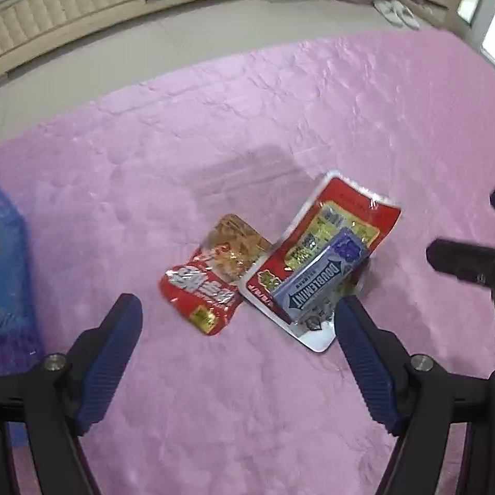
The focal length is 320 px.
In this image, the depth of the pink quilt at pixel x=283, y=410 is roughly 19 centimetres.
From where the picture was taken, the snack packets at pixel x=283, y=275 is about 24 centimetres away.
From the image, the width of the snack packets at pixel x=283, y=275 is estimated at 7 centimetres.
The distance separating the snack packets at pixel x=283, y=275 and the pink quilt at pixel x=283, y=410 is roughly 10 centimetres.
